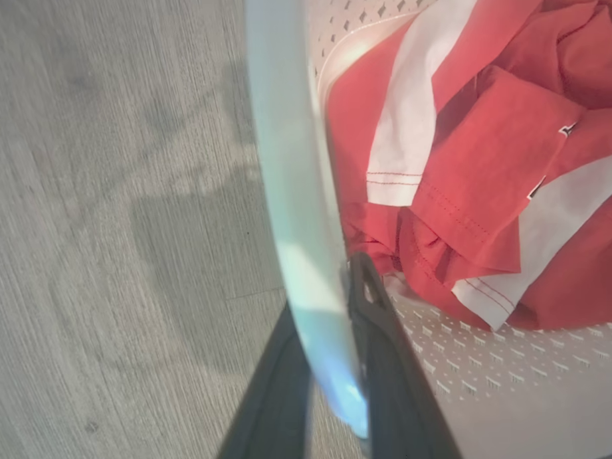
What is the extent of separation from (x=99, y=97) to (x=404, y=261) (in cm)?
22.1

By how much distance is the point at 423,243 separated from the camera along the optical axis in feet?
0.587

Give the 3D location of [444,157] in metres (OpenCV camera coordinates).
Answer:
(0.075, -0.039, 0.168)

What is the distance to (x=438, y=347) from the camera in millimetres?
170

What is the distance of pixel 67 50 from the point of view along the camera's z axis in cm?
21.7

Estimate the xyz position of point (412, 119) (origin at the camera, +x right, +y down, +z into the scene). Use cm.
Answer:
(5.6, -5.8, 16.5)

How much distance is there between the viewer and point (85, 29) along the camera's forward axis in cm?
21.4

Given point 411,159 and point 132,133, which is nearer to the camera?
point 411,159

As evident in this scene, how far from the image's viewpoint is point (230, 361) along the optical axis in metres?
0.260

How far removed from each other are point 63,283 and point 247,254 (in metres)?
0.130

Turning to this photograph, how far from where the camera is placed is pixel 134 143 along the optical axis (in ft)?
0.750

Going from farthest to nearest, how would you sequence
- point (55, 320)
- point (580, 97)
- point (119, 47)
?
point (55, 320), point (119, 47), point (580, 97)

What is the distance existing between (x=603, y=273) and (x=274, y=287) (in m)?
0.212

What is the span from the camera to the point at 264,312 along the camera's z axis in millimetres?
252

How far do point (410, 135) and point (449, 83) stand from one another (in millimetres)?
34

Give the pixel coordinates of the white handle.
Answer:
(286, 125)

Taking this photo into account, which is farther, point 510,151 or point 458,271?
point 458,271

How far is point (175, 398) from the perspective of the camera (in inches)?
10.45
